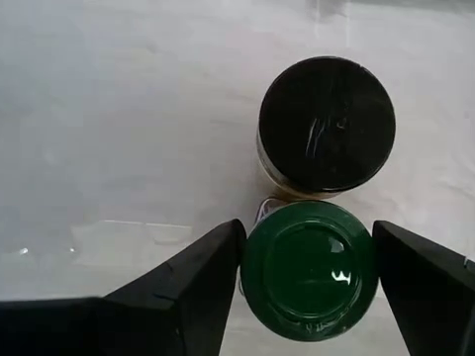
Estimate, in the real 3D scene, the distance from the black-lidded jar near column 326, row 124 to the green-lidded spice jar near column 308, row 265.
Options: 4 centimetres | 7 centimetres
4 centimetres
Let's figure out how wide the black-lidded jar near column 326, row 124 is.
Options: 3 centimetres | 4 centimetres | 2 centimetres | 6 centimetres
4 centimetres
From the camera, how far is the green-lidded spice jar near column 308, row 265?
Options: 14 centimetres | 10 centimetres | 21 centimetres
10 centimetres
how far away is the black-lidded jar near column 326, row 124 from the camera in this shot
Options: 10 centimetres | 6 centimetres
10 centimetres
